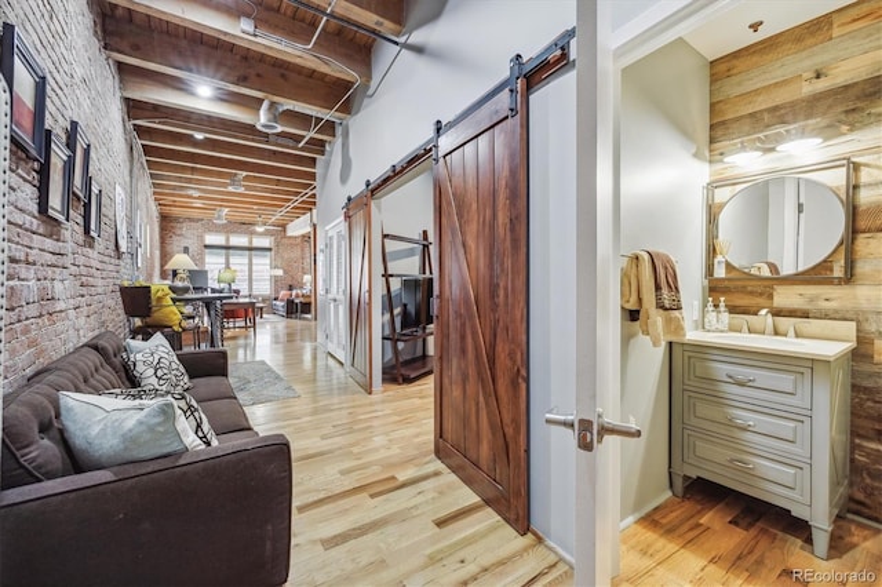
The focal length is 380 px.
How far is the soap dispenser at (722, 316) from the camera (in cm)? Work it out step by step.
Opposite edges: (723, 296), (722, 331)
Actual size ≈ 22.0 cm
Size in pixels = √((723 − 722)² + (331 − 296)²) = 35 px
Depth = focal length × actual size / size in pixels = 380 × 22.0 / 35 = 238.9 cm
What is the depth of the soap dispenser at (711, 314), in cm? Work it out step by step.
Opposite edges: (710, 296), (710, 331)
Actual size ≈ 21.9 cm
Size in pixels = 331 − 296 = 35 px
Depth = focal length × actual size / size in pixels = 380 × 21.9 / 35 = 237.8 cm
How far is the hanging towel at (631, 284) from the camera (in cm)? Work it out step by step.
Opposite edges: (627, 255), (631, 321)
Actual size ≈ 32.0 cm
Size in pixels = √((631 − 627)² + (321 − 255)²) = 66 px
Depth = focal length × actual size / size in pixels = 380 × 32.0 / 66 = 184.2 cm
